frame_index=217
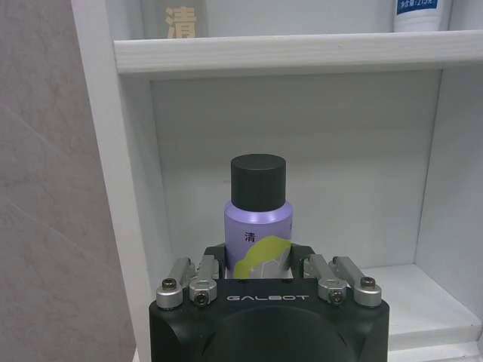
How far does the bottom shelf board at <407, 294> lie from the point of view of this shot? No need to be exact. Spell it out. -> Twenty-eight centimetres
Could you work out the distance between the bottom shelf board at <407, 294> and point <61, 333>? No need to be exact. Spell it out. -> Thirty-six centimetres
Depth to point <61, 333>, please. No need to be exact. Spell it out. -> Thirty-one centimetres
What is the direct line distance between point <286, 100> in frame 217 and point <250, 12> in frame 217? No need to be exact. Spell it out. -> Eight centimetres
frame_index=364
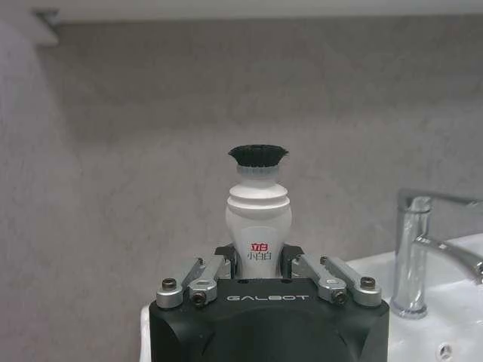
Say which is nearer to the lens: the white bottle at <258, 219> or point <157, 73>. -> The white bottle at <258, 219>
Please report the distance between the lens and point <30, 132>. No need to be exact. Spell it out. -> Thirty-seven centimetres
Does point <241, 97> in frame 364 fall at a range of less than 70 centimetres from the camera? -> Yes
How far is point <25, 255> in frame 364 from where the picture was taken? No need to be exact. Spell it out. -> Thirty-eight centimetres
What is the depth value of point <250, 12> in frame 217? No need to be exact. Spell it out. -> Twenty-four centimetres
